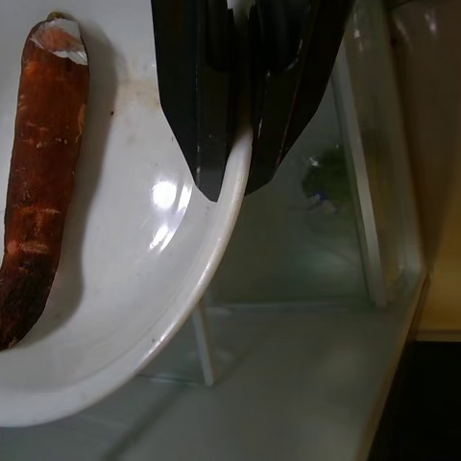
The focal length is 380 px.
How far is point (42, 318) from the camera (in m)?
0.139
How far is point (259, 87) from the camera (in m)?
0.069
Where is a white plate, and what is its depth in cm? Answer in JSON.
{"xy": [144, 244], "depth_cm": 12.8}
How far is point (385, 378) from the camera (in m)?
0.292
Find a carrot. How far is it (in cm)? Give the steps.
Position in the image: (53, 95)
Endpoints: (9, 180), (72, 188)
Size in pixels = sqrt((72 - 9)^2 + (188 - 180)^2) = 64 px
Real size: about 2.2 cm
Distance from the camera = focal length * real size / size in pixels = 380 * 2.2 / 64 = 13.1 cm
